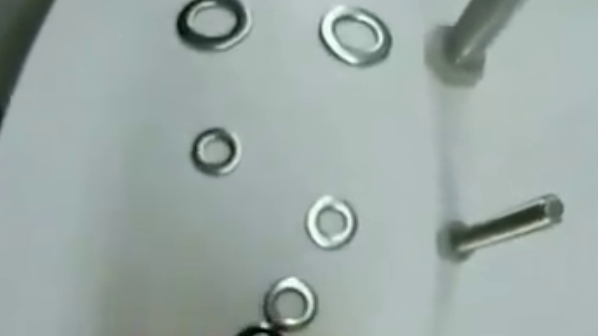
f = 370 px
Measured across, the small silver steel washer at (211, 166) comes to 1.9 cm.
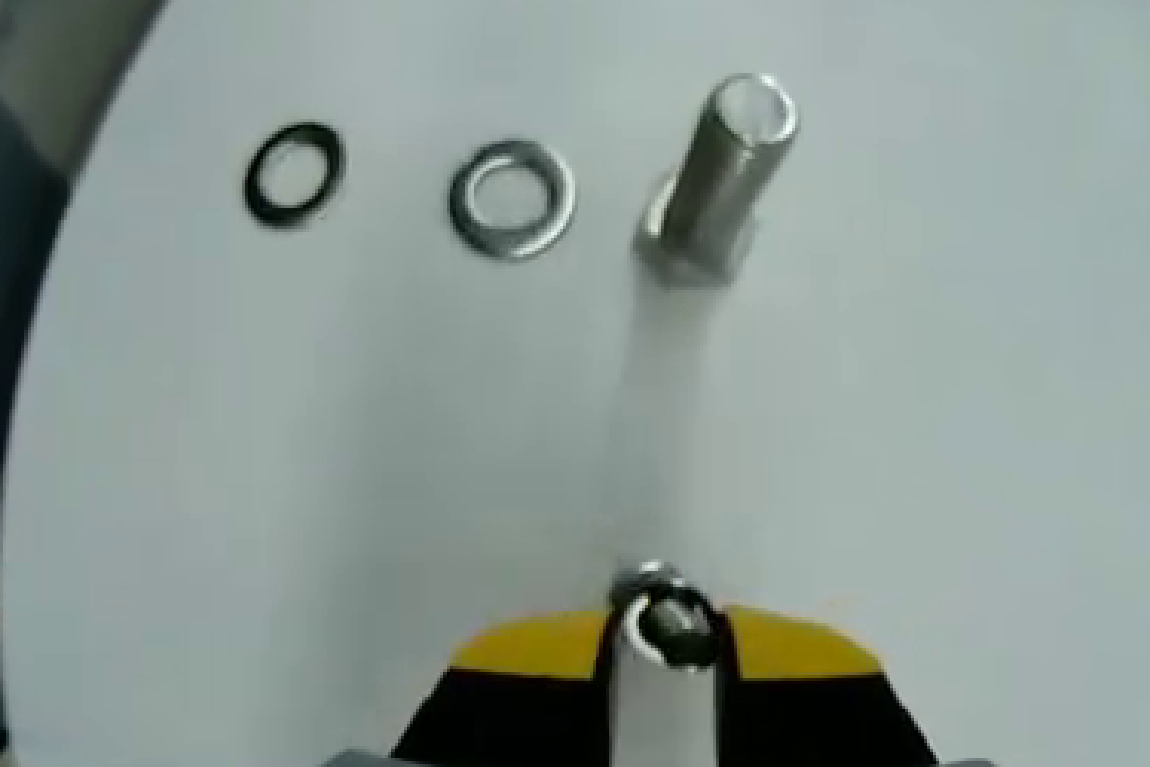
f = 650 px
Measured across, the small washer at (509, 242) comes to 3.4 cm.
